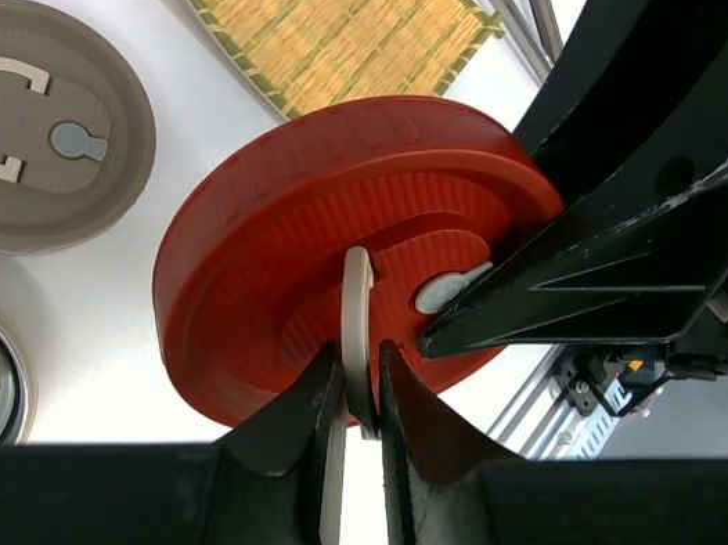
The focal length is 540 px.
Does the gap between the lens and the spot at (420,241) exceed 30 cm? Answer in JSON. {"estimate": false}
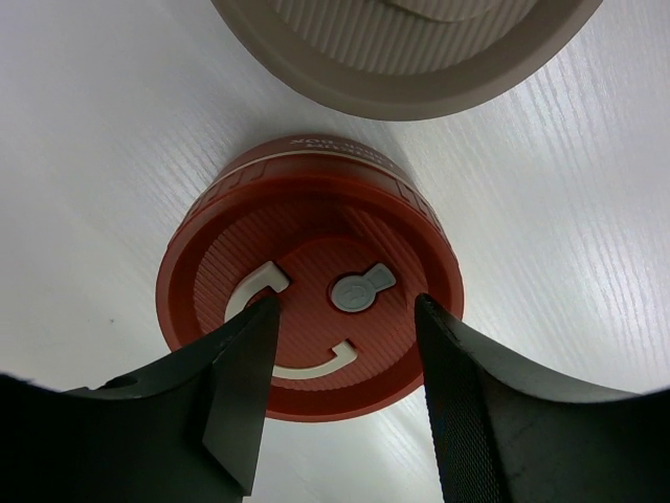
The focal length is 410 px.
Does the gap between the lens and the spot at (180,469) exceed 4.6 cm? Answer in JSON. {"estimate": true}
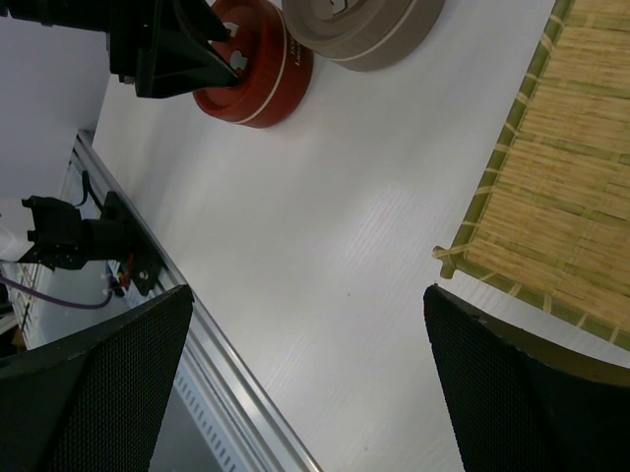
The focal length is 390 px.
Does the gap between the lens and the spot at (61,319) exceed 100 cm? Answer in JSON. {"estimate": false}
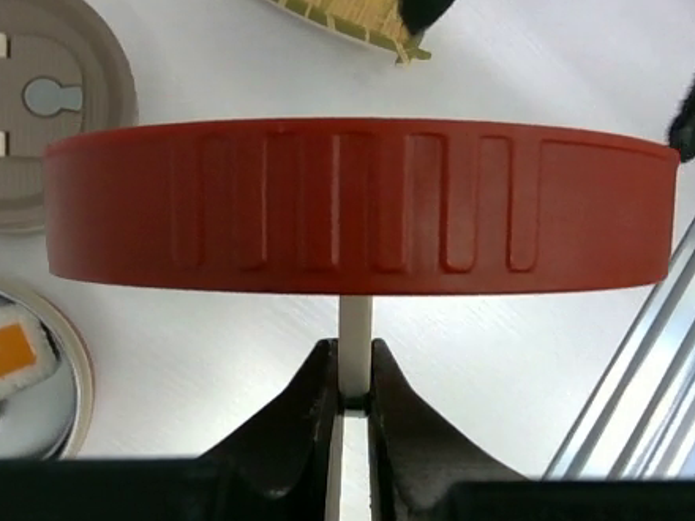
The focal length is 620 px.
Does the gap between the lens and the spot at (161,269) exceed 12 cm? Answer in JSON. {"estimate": false}
